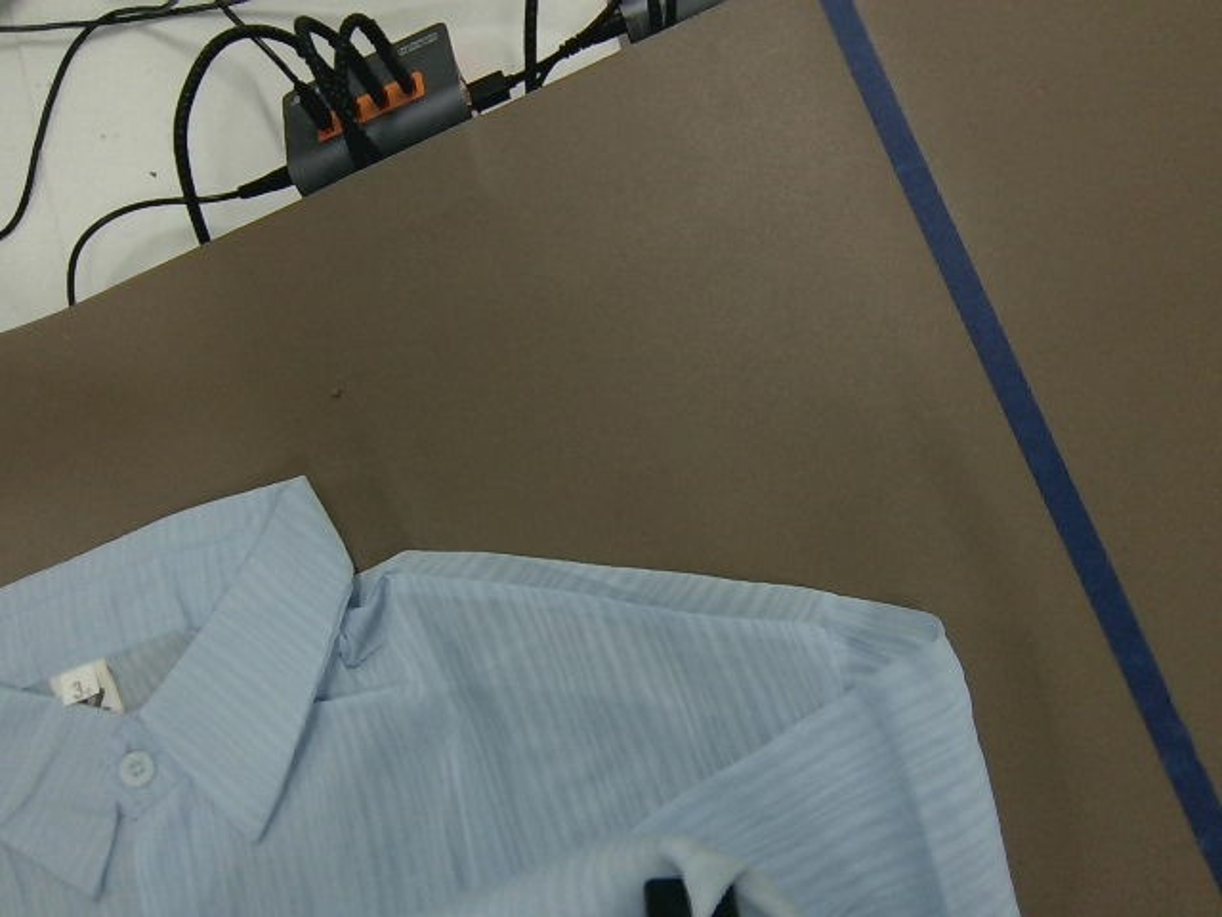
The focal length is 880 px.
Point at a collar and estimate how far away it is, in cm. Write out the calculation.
Location: (249, 572)
Opposite edges: (119, 539), (210, 801)
Apparent size = sqrt((210 - 119)^2 + (801 - 539)^2) = 277 px
Physical size: about 10.2 cm
Depth = focal length * physical size / apparent size = 880 * 10.2 / 277 = 32.4 cm
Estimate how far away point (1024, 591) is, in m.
0.27
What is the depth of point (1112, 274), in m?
0.28
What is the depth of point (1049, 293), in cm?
28.0
